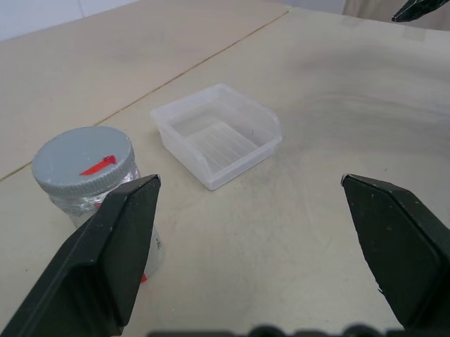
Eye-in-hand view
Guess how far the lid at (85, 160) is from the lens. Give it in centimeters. 13.8 cm.
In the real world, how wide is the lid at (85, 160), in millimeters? Around 47 mm, I'd say.
